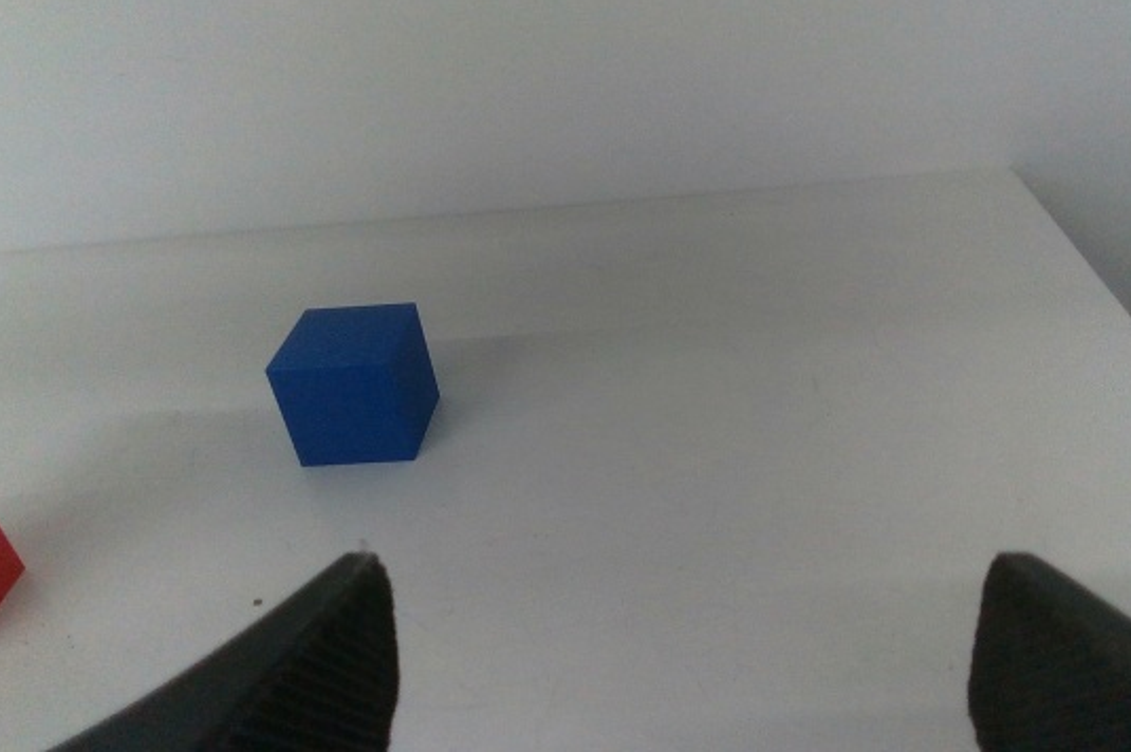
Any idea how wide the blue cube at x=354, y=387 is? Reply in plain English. The blue cube at x=354, y=387 is approximately 75 mm in width.
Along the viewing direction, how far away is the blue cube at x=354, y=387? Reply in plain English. The distance between the lens and the blue cube at x=354, y=387 is 395 mm.
